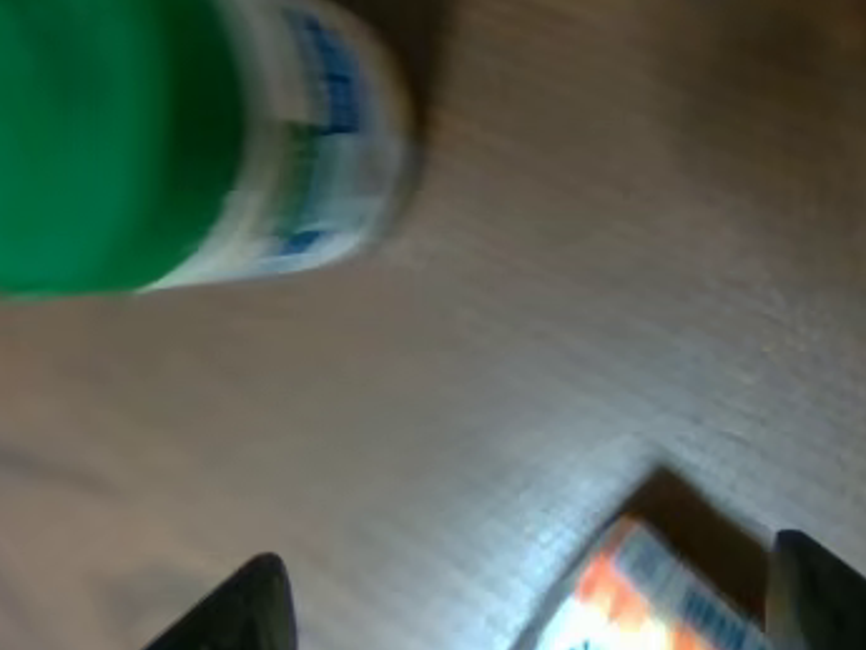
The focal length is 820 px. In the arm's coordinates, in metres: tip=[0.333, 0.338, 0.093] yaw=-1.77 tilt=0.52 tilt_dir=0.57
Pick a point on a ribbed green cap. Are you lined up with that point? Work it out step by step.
Ribbed green cap: at (53, 111)
Where the gripper would land: (673, 444)
Offset right in the image ≈ -0.076 m
Offset up in the image ≈ 0.064 m
Image right, in the arm's axes = (cos(yaw), sin(yaw)) = (cos(-1.77), sin(-1.77)) = (-0.198, -0.980)
Image up, in the arm's axes = (-sin(yaw), cos(yaw)) = (0.980, -0.198)
Move = offset right · image right + offset up · image up = -0.076 · (-0.198, -0.980) + 0.064 · (0.980, -0.198) = (0.078, 0.062) m
Goal = tip + move = (0.333, 0.338) + (0.078, 0.062) = (0.411, 0.400) m
Length of the move = √(0.078² + 0.062²) = 0.100 m
Lined up (within 0.02 m)? 0.100 ≥ 0.02, so no
